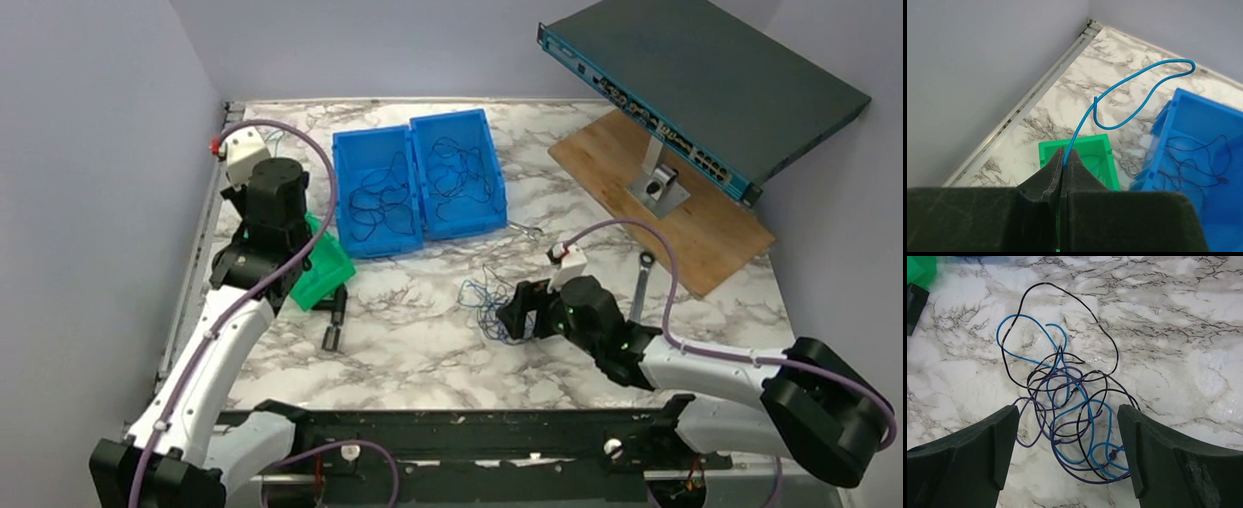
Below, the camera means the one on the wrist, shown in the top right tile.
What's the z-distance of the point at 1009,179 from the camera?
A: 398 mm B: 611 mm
A
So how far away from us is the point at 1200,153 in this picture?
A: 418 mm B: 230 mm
A
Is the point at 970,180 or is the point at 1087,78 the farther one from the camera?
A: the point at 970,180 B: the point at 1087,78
B
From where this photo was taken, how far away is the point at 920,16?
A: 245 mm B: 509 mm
A
